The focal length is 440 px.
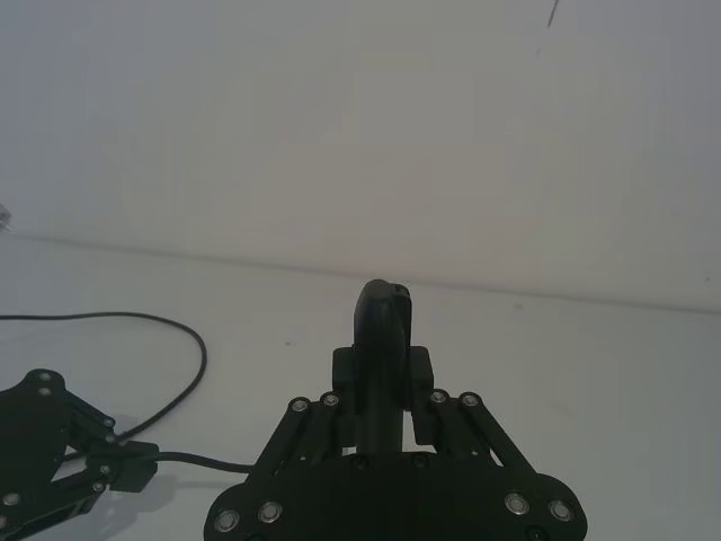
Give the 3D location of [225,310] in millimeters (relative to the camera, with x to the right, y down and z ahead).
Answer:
(-133, 39, 430)

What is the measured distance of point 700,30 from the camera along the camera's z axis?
0.38m

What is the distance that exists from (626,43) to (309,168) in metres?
0.33

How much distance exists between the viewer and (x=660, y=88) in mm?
406

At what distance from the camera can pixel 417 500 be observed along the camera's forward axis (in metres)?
0.10

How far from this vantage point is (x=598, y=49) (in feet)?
1.30

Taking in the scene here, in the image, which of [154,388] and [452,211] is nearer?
[154,388]

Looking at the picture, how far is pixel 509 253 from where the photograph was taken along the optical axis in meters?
0.50

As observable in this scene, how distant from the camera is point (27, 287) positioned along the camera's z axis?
448 millimetres

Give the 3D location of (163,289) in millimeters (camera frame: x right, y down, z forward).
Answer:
(-206, 19, 457)

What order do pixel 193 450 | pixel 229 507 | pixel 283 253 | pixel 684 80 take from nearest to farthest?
1. pixel 229 507
2. pixel 193 450
3. pixel 684 80
4. pixel 283 253

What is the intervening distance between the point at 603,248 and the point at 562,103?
0.546 feet

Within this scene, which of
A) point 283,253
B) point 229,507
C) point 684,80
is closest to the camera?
point 229,507

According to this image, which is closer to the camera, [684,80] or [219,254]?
[684,80]

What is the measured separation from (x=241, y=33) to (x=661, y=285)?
517mm

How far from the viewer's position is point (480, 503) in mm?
99

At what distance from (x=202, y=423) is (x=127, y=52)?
384mm

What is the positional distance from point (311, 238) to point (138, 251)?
0.21 meters

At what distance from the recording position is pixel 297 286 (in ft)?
1.54

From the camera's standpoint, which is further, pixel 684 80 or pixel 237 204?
pixel 237 204

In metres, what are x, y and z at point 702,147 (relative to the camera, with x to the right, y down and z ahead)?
(0.329, -0.120, 0.425)

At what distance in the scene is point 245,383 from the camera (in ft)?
1.15

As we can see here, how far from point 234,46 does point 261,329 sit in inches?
11.18
